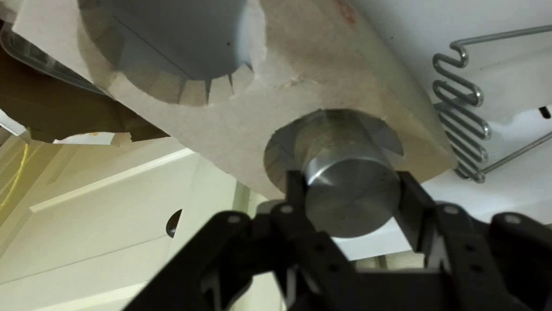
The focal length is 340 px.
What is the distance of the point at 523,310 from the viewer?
71mm

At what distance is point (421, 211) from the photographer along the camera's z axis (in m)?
0.131

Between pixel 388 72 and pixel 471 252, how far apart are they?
11.9 centimetres

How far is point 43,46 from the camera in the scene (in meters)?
0.168

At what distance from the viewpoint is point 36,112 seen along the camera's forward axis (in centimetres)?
42.1

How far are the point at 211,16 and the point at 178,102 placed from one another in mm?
74

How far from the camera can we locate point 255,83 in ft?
0.560

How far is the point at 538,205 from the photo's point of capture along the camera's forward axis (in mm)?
263

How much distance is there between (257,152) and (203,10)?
100 mm

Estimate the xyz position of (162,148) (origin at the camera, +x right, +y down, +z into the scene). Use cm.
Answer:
(-31.4, -1.8, 96.4)

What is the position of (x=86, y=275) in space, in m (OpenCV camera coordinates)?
(-0.387, 0.246, 0.713)

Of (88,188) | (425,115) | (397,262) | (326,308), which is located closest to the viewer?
(326,308)

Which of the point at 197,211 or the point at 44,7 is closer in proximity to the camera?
the point at 44,7

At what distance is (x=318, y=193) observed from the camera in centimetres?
15.2

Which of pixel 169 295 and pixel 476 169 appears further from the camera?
pixel 476 169

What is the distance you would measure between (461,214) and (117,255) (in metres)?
0.731

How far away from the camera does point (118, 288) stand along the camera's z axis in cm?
63.2

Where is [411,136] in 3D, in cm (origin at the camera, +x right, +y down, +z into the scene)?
(7.4, -1.1, 18.8)

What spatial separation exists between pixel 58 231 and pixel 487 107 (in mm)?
1011

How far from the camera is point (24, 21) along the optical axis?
0.160 meters

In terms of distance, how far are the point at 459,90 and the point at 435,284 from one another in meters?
0.208

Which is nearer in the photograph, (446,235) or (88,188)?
(446,235)

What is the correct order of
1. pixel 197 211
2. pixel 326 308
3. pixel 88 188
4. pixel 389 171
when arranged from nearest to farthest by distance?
pixel 326 308 → pixel 389 171 → pixel 197 211 → pixel 88 188
